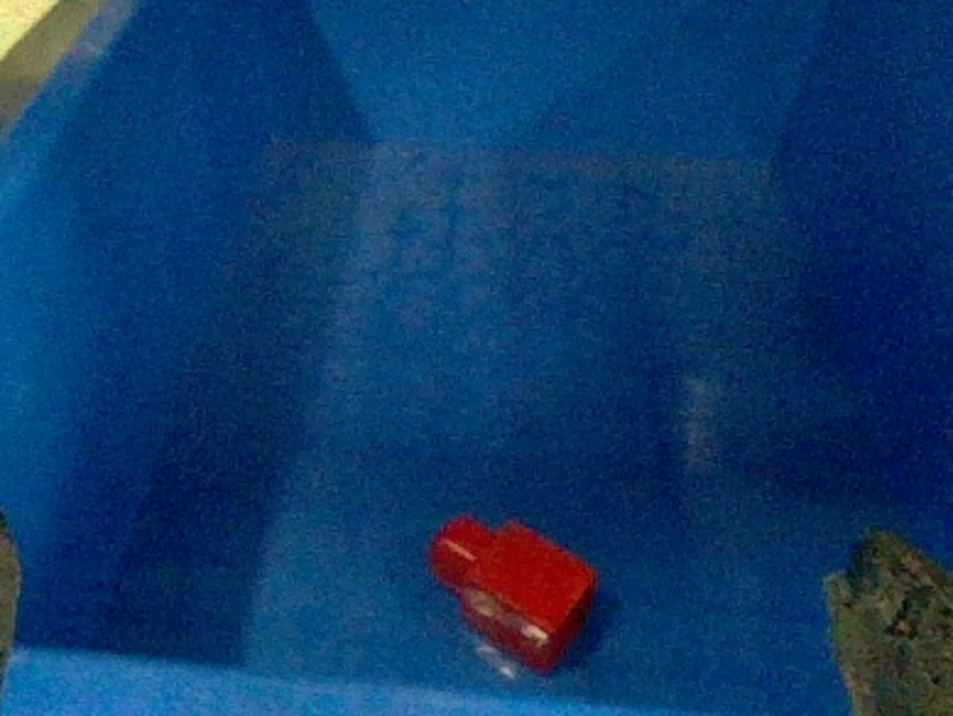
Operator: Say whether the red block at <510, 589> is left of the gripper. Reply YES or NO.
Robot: NO.
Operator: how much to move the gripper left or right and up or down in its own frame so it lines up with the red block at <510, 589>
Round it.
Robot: 2 in to the right, 7 in down.
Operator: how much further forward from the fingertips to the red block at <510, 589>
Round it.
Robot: Approximately 7 in.
